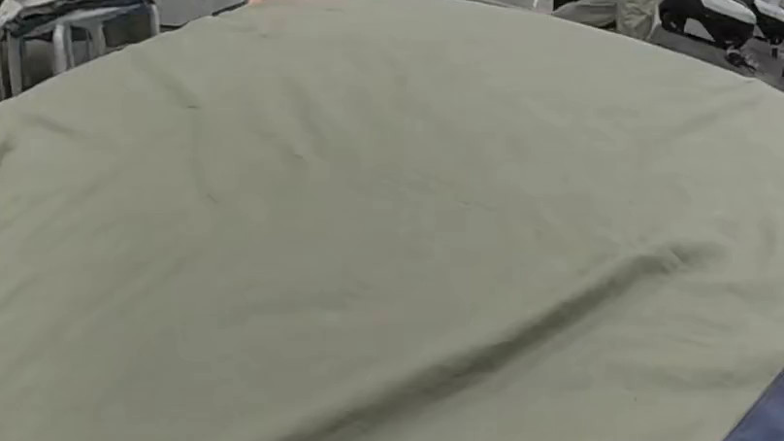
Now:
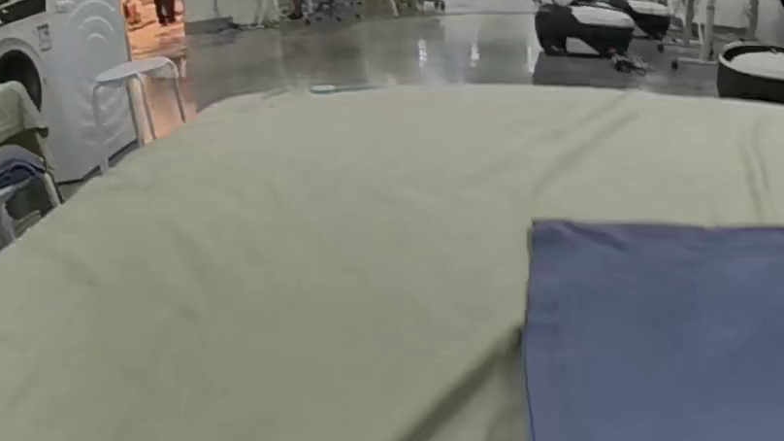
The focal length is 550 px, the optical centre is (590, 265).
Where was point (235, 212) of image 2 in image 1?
[354, 79]
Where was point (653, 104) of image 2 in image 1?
[776, 97]
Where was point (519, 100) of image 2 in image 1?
[653, 55]
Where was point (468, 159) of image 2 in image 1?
[595, 95]
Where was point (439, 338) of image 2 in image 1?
[554, 249]
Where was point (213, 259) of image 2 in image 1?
[326, 116]
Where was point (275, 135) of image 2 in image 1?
[401, 23]
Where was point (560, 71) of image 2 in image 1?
[672, 48]
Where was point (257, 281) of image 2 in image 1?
[370, 147]
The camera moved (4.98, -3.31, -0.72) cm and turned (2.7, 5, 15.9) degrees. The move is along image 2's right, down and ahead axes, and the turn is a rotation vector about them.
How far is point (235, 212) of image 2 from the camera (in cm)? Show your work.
In image 1: (354, 79)
Lens distortion: too large to triangulate
Estimated depth ≈ 52.7 cm
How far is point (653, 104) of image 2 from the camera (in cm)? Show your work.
In image 1: (776, 97)
Lens distortion: too large to triangulate
Estimated depth ≈ 99.9 cm
